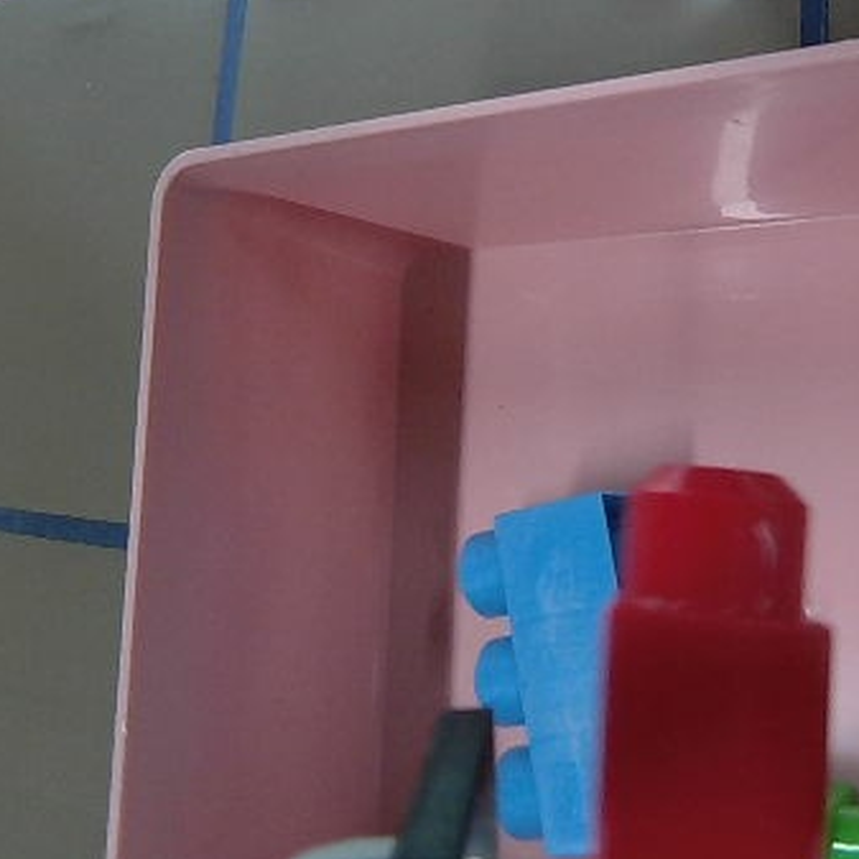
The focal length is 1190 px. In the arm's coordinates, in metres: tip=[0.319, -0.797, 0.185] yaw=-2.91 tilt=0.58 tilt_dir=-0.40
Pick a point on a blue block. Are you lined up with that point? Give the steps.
Blue block: at (541, 572)
Going straight down, the gripper lands at: (688, 770)
Error right in the image ≈ -0.108 m
Error up in the image ≈ 0.033 m
Image right, in the arm's axes = (cos(yaw), sin(yaw)) = (cos(-2.91), sin(-2.91)) = (-0.973, -0.230)
Image up, in the arm's axes = (-sin(yaw), cos(yaw)) = (0.230, -0.973)
Move = error right × image right + error up × image up = -0.108 × (-0.973, -0.230) + 0.033 × (0.230, -0.973) = (0.113, -0.007) m
Target = tip + move = (0.319, -0.797) + (0.113, -0.007) = (0.432, -0.804) m
Length of the move = √(0.113² + (-0.007)²) = 0.113 m
Lined up (within 0.02 m)? 0.113 ≥ 0.02, so no
